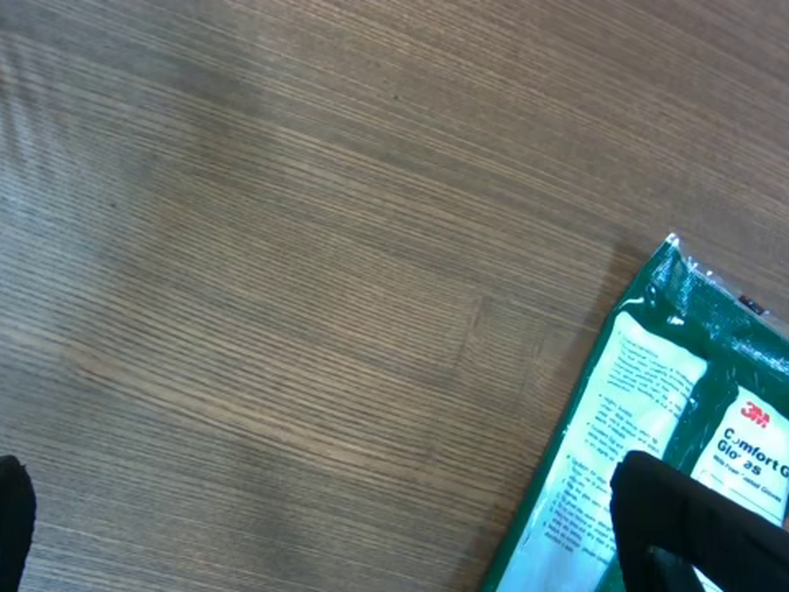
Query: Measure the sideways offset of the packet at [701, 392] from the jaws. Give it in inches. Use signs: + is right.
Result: +7.3
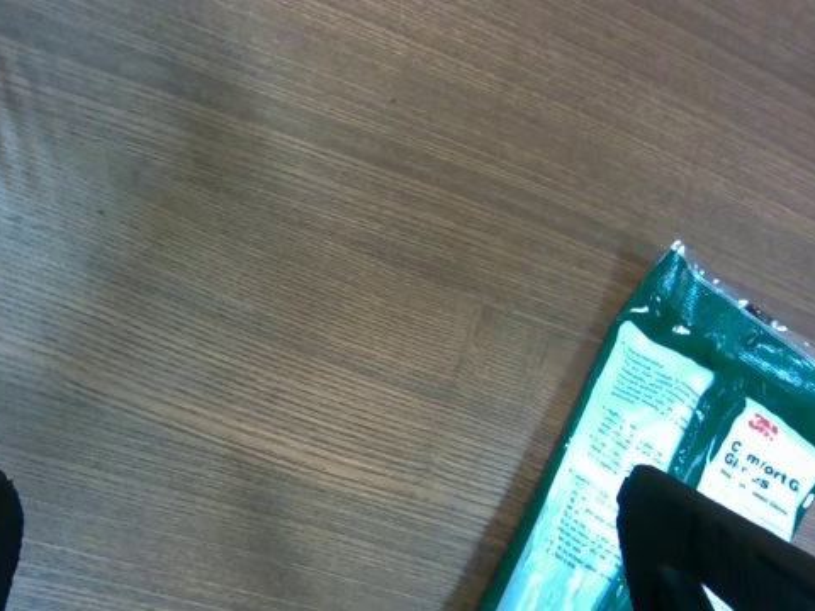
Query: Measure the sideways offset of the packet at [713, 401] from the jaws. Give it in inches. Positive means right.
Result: +7.4
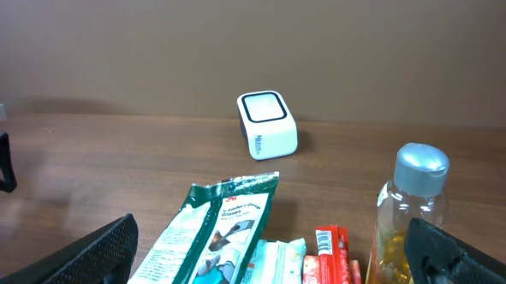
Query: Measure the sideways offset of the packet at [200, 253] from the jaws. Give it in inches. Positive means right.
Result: -3.0
